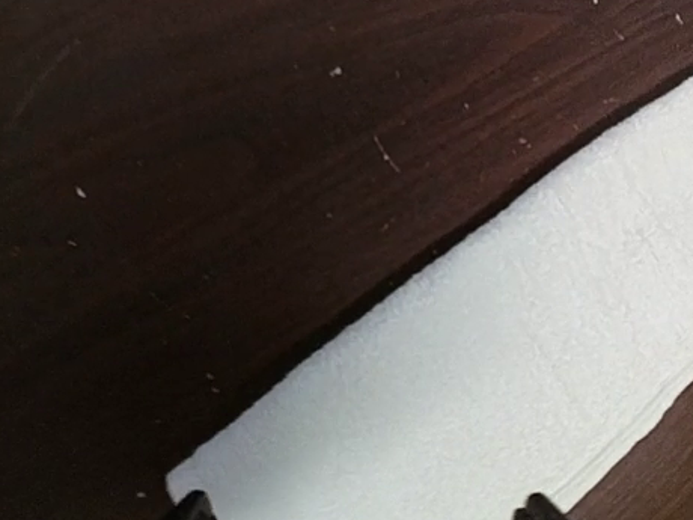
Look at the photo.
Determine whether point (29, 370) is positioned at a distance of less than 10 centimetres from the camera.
no

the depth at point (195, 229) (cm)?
approximately 19.6 centimetres

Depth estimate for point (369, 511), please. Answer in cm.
approximately 18.5 centimetres

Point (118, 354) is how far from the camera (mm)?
approximately 185 millimetres

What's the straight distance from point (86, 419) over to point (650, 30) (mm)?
approximately 348 millimetres

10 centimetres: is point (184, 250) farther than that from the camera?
yes

